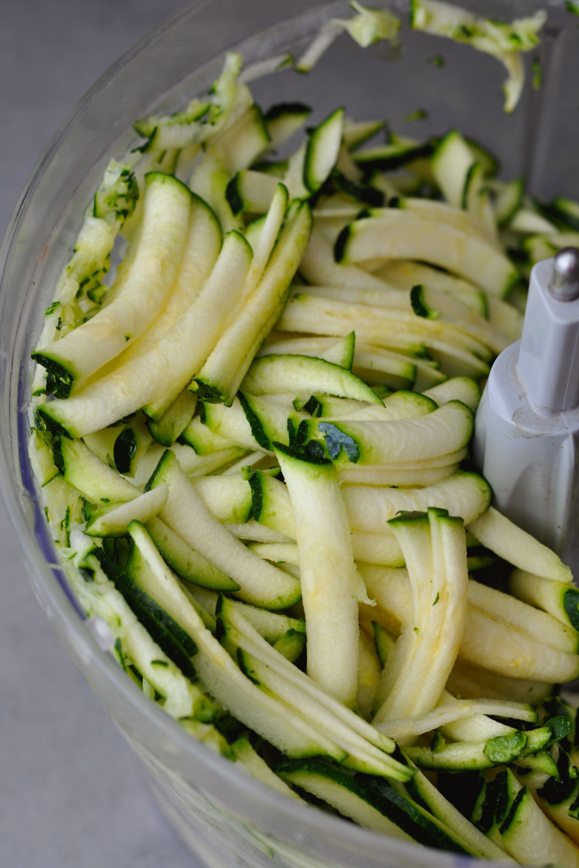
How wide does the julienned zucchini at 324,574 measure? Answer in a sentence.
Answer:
The julienned zucchini at 324,574 measures 11 mm across.
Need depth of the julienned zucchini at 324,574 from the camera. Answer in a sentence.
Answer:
Relative to the camera, the julienned zucchini at 324,574 sits at a depth of 254 mm.
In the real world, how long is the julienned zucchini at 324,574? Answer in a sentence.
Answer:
The longest measurement of the julienned zucchini at 324,574 is around 50 mm.
